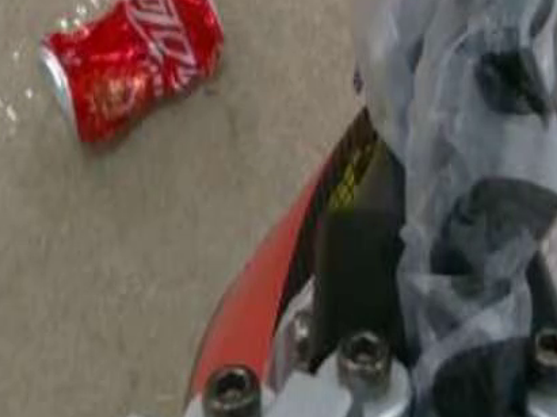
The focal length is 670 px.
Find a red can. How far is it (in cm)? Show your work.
Position in the image: (132, 54)
Edges: (60, 98), (217, 16)
Size in the image = √((217 - 60)² + (98 - 16)²) = 177 px
Physical size ≈ 11.9 cm
Depth = focal length · physical size / size in the image = 670 · 11.9 / 177 = 45.0 cm
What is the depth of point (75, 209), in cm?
47.0
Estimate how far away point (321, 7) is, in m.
0.585
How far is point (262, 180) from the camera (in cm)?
52.0
